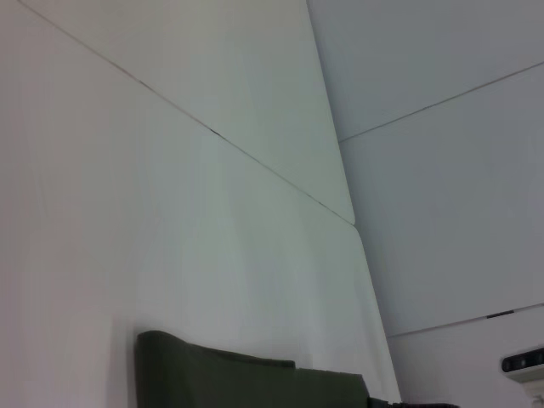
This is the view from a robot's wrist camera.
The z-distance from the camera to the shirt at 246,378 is 405mm.
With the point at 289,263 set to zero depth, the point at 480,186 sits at 263mm.
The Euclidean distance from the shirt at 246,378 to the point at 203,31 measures 385mm.
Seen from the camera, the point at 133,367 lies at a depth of 328mm.
